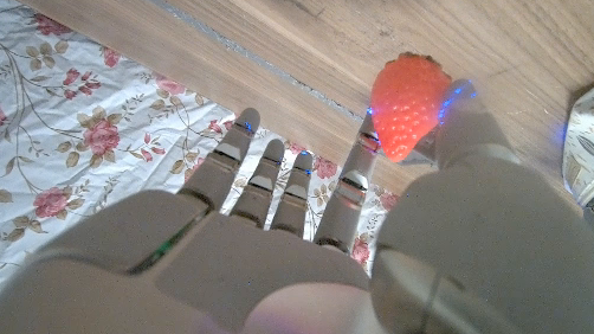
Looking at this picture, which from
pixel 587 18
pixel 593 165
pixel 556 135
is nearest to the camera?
pixel 587 18

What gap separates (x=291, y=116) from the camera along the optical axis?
1.519 ft

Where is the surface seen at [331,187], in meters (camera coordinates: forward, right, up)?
(0.633, 0.086, -0.046)

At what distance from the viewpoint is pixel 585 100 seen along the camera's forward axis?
185mm

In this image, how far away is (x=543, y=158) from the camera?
0.283 m

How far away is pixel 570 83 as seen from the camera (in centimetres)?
18.4

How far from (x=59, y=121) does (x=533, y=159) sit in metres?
0.712

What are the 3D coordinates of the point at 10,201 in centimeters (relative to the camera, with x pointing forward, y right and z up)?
(46.0, -46.6, -5.3)

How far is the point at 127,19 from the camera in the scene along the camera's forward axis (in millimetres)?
367

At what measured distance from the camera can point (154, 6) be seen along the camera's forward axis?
31.0cm

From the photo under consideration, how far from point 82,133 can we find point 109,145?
0.044 m

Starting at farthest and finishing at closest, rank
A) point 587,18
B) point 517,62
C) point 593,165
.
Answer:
point 593,165 > point 517,62 > point 587,18

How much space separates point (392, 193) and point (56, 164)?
701 millimetres

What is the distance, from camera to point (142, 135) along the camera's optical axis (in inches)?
20.48

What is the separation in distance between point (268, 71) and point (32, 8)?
42.8 cm

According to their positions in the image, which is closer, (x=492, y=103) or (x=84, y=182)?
(x=492, y=103)

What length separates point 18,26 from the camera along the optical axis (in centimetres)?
47.8

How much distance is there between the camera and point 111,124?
1.663 ft

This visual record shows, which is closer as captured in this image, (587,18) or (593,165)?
(587,18)

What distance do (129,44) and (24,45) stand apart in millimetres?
194

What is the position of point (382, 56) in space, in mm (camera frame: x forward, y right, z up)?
(237, 79, 93)

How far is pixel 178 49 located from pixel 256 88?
0.386 ft

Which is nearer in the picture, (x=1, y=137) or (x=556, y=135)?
(x=556, y=135)
